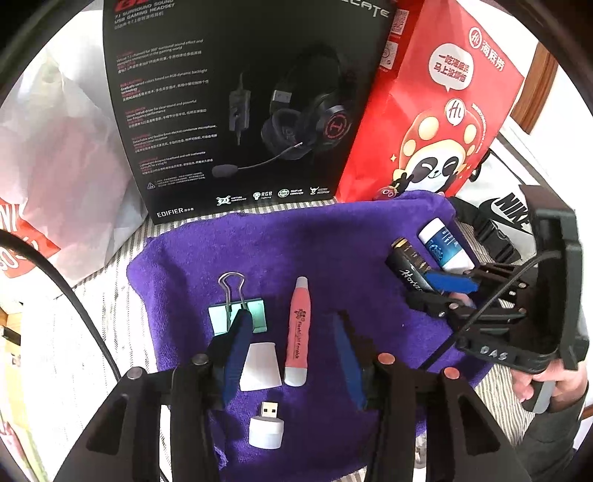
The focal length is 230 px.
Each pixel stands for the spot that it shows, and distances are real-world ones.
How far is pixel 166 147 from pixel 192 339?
15.0 centimetres

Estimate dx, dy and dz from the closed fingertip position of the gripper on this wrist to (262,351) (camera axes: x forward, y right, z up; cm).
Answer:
(0.9, -1.9, -2.7)

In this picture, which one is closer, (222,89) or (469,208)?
(222,89)

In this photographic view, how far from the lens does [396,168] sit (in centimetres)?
21.4

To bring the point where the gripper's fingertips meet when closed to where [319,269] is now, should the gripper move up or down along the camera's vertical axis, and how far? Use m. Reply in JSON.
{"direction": "up", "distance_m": 0.024}

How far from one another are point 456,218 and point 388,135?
224 mm

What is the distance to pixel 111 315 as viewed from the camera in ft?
0.515

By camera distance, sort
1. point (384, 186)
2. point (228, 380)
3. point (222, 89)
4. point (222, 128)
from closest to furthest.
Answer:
1. point (228, 380)
2. point (222, 89)
3. point (222, 128)
4. point (384, 186)

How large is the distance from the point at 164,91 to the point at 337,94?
13.2 cm

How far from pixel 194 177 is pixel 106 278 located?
0.136 m

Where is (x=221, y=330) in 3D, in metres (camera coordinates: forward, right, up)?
(0.159, -0.053, -0.055)

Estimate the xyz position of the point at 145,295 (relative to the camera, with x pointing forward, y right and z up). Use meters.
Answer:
(0.150, -0.115, -0.030)

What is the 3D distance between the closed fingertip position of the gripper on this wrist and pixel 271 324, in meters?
0.051

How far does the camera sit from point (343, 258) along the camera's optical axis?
8.49 inches

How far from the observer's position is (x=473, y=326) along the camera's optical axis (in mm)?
117

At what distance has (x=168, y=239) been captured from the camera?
0.164m

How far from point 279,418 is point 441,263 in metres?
0.229

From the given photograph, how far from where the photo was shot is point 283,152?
0.188 m

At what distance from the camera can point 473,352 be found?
105mm

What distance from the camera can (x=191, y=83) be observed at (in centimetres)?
10.9

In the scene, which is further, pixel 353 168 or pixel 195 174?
pixel 353 168

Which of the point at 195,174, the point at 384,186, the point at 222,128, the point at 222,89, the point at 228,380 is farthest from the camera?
the point at 384,186

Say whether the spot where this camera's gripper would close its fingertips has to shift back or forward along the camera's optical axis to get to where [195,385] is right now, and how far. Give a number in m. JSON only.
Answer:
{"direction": "back", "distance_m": 0.070}

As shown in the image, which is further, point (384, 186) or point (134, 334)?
point (384, 186)

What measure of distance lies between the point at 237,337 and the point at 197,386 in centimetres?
3.4

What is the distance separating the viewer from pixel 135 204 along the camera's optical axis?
18.5 centimetres

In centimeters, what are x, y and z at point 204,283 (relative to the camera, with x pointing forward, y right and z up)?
(17.8, -7.3, -2.1)
